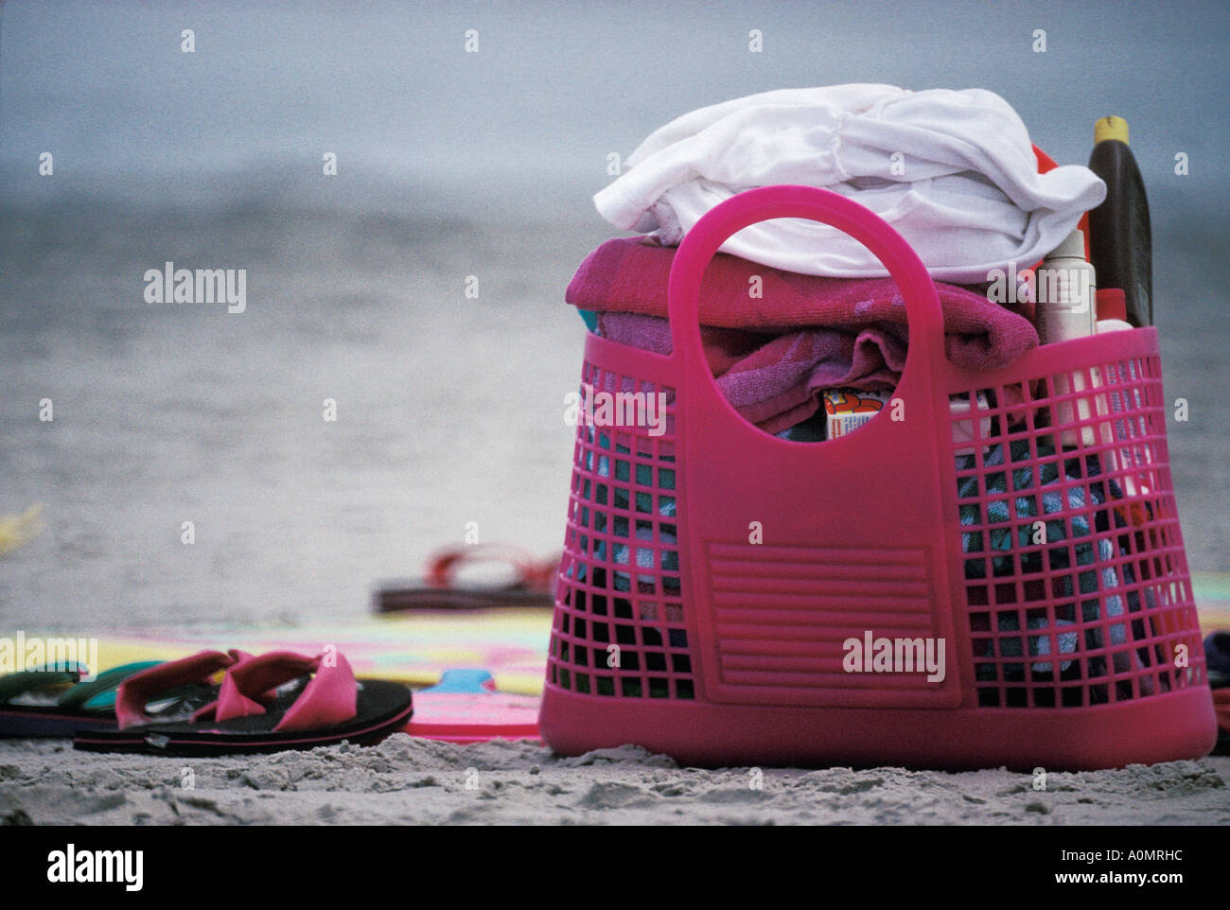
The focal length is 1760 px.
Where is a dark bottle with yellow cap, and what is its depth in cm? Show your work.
Pixel: (1120, 222)
Edge pixels: (1108, 117), (1133, 323)
Apparent size = √((1133 − 1108)² + (323 − 117)²) = 208 px
Physical size ≈ 14.3 cm
Distance = focal length × physical size ÷ apparent size = 1760 × 14.3 ÷ 208 = 121.0 cm
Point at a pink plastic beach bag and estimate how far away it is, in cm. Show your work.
Pixel: (874, 554)
Edge pixels: (570, 535), (1185, 574)
Apparent size = √((1185 − 570)² + (574 − 535)²) = 616 px
Physical size ≈ 37.0 cm
Distance = focal length × physical size ÷ apparent size = 1760 × 37.0 ÷ 616 = 105.7 cm
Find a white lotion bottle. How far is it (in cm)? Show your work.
Pixel: (1069, 324)
Edge pixels: (1066, 236), (1071, 446)
Apparent size = √((1071 − 1066)² + (446 − 236)²) = 210 px
Physical size ≈ 13.1 cm
Distance = focal length × physical size ÷ apparent size = 1760 × 13.1 ÷ 210 = 109.8 cm
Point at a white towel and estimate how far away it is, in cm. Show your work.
Pixel: (871, 165)
Edge pixels: (627, 165), (1103, 191)
Apparent size = √((1103 − 627)² + (191 − 165)²) = 477 px
Physical size ≈ 30.3 cm
Distance = focal length × physical size ÷ apparent size = 1760 × 30.3 ÷ 477 = 111.8 cm
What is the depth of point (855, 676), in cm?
105.8
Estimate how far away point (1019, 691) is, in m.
1.061
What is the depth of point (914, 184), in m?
1.119
